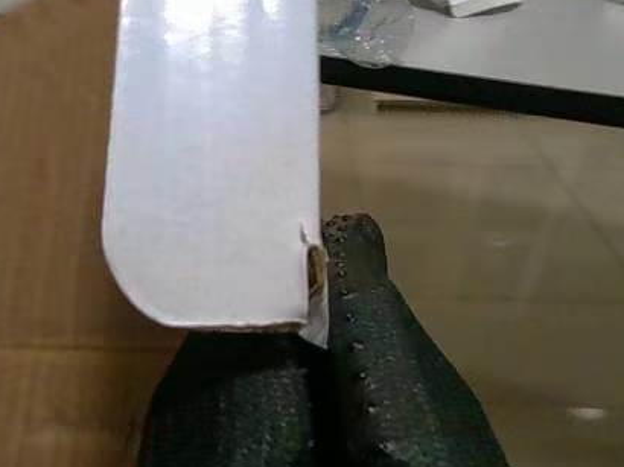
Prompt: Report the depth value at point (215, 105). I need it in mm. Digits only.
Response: 66

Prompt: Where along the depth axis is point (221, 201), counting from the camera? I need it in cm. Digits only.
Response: 6

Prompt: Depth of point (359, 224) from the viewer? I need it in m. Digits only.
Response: 0.09

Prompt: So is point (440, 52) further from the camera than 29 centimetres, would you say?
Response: yes

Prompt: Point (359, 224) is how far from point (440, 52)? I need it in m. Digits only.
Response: 0.36

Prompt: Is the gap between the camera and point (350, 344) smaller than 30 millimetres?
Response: no

